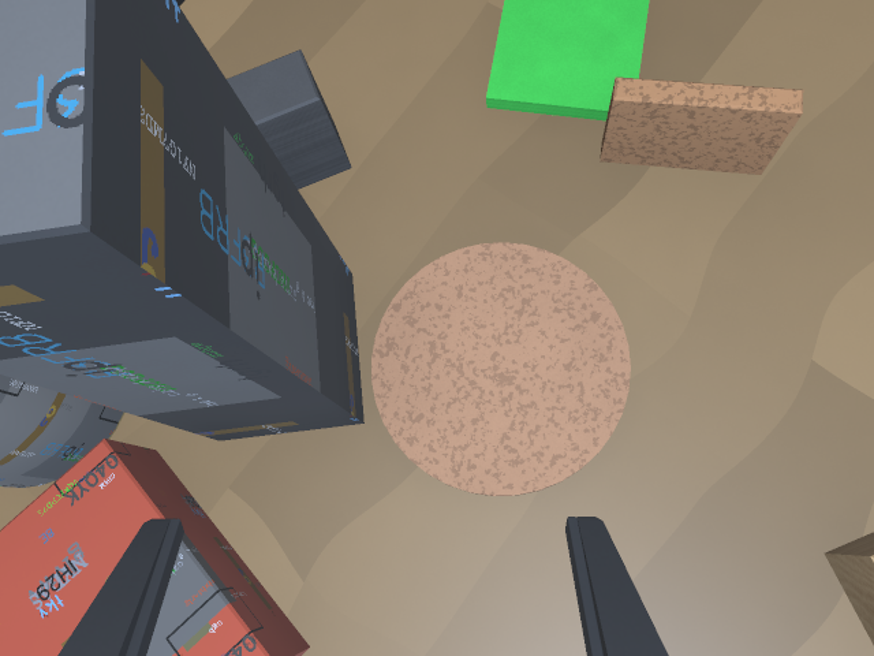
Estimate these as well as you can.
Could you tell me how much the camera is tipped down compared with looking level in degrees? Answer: 74
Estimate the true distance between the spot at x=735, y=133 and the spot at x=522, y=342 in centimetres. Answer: 10
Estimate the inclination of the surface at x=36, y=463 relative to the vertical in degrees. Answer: 0
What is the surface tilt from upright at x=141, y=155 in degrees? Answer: 0
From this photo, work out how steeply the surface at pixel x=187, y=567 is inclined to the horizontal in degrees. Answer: 1
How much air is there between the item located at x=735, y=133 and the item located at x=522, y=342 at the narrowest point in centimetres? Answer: 4
